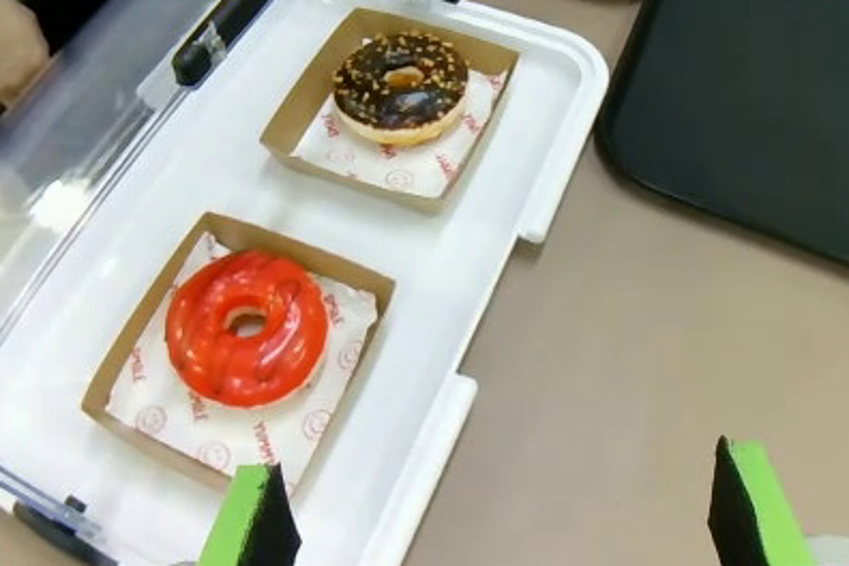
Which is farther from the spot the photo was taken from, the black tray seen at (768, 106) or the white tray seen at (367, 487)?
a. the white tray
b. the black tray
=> b
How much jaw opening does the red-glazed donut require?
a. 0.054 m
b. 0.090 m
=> b
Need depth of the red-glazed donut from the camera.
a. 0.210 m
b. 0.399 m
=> b
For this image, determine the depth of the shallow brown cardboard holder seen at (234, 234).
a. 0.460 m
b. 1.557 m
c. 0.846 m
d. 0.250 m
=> a
